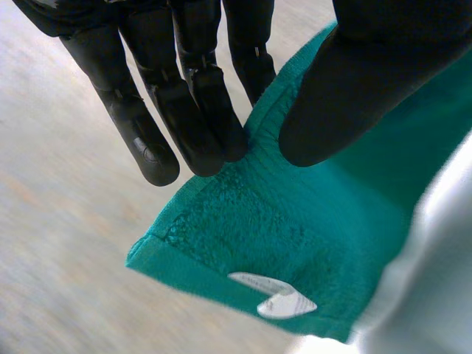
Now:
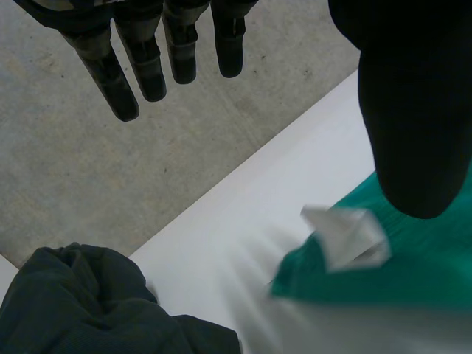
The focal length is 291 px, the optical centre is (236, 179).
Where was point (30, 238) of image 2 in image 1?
out of view
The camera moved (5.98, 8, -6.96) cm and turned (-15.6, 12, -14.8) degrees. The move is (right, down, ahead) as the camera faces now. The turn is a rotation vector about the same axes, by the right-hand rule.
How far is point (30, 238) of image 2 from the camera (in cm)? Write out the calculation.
In image 1: out of view, so can't triangulate
Depth by eye ≈ 59.7 cm
